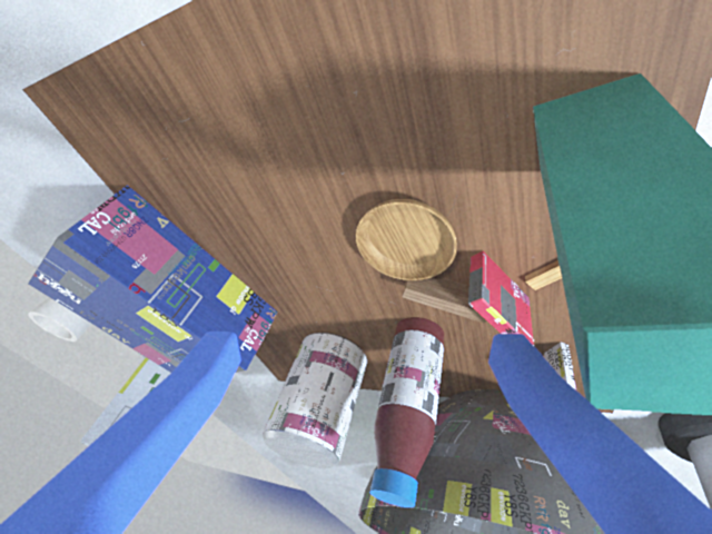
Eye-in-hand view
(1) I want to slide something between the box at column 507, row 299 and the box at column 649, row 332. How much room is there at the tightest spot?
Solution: 64 mm.
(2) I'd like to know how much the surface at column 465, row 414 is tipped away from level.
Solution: 55°.
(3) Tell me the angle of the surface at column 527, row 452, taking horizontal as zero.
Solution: 68°.
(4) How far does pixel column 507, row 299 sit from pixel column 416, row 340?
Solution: 87 mm.
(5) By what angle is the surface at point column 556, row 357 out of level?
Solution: 90°.
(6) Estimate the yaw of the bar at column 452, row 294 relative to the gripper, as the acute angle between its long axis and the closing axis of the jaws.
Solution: 10°.
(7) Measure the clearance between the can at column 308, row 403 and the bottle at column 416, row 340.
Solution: 50 mm.
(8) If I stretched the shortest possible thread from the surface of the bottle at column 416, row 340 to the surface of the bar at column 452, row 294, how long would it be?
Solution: 43 mm.
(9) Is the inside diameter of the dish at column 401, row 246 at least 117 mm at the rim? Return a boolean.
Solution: False
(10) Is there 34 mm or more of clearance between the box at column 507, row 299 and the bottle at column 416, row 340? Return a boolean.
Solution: True
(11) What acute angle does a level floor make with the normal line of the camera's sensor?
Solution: 43°.
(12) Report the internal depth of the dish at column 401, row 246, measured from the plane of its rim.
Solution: 10 mm.
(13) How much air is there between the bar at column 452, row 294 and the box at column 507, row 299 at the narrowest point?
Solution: 10 mm.
